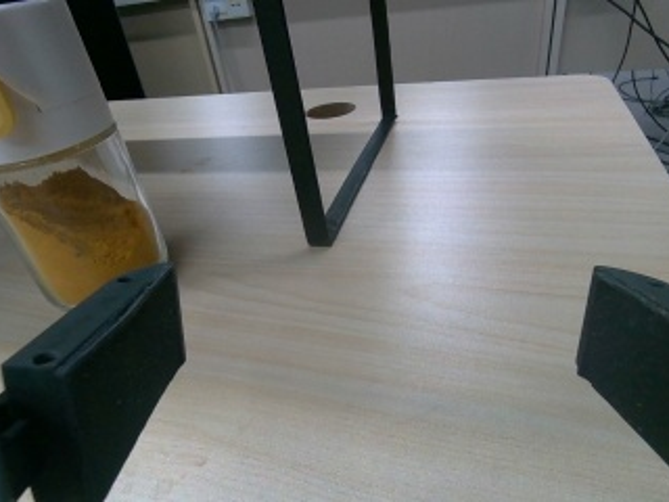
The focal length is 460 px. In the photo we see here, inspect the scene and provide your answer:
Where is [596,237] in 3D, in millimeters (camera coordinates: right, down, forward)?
(157, -8, 271)

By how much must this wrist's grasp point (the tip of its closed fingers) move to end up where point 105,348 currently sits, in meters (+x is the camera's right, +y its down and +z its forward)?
(-0.044, 0.008, -0.044)

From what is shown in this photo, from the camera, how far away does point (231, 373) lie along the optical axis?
219 mm

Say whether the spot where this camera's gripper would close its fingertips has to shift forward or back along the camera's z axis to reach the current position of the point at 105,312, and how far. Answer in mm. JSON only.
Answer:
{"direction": "back", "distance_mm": 39}

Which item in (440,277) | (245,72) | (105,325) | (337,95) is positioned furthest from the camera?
(245,72)

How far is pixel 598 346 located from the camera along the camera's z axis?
89 millimetres

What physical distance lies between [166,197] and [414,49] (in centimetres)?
116.6

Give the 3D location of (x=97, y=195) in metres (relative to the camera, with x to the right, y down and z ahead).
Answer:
(-0.128, -0.030, 0.245)

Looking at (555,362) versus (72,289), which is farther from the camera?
(72,289)

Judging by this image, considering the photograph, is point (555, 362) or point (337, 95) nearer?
point (555, 362)

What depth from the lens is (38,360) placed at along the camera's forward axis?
0.062 m

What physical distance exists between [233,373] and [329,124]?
0.344 meters

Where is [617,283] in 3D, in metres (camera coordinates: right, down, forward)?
(0.053, 0.006, 0.084)

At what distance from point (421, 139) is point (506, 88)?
180mm

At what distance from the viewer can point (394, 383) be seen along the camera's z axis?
20.2 centimetres

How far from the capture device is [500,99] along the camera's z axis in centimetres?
50.5

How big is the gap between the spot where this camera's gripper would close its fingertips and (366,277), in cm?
15.6

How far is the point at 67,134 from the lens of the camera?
22.6cm

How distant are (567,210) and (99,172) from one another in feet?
0.939

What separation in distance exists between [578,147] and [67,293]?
1.285 feet

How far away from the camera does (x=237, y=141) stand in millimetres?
502

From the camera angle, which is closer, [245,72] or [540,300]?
[540,300]

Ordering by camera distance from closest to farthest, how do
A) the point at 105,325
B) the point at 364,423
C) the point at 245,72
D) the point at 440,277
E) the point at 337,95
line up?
the point at 105,325
the point at 364,423
the point at 440,277
the point at 337,95
the point at 245,72

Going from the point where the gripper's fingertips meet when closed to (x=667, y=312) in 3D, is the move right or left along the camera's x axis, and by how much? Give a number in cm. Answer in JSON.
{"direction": "right", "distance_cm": 4.6}

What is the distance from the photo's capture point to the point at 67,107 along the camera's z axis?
22.3 centimetres

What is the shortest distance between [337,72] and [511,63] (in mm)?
524

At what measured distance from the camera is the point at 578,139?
39.0 centimetres
